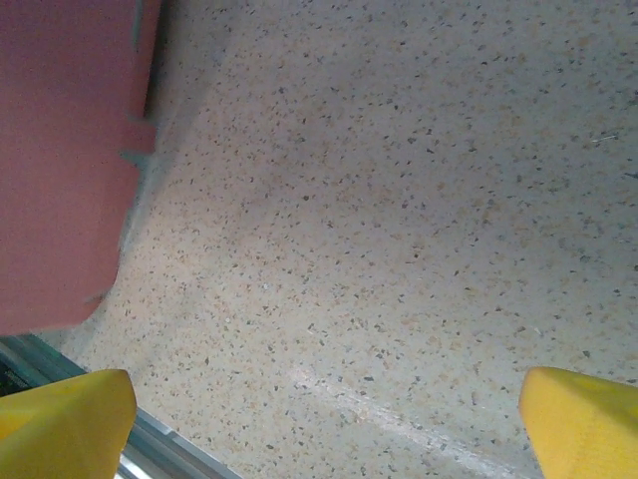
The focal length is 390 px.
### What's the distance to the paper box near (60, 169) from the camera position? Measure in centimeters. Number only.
26.1

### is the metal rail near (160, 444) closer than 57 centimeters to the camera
yes

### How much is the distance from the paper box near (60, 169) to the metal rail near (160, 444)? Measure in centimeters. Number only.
21.6

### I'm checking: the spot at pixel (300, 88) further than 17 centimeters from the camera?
yes

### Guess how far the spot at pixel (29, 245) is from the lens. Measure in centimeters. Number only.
26.2

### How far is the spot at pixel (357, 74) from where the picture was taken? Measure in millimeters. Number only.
225

